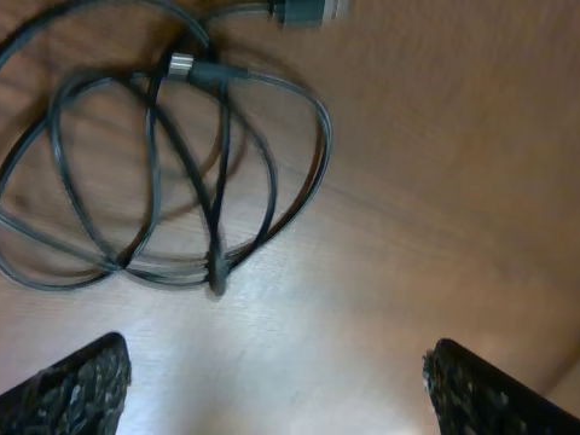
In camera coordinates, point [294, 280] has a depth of 0.23 meters.
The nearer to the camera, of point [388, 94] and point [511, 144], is point [388, 94].
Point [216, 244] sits 0.20 meters from the camera.
